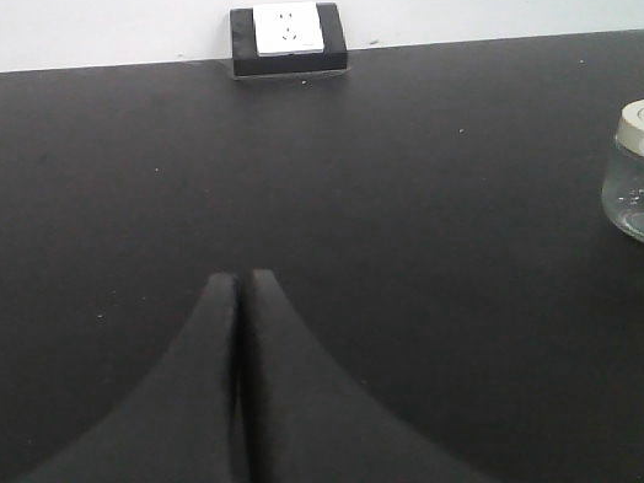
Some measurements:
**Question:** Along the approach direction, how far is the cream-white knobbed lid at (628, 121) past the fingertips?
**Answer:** Approximately 261mm.

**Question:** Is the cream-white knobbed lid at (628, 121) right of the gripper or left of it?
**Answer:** Right!

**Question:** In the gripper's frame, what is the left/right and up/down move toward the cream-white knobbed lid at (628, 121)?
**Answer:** 246mm right, then 45mm down.

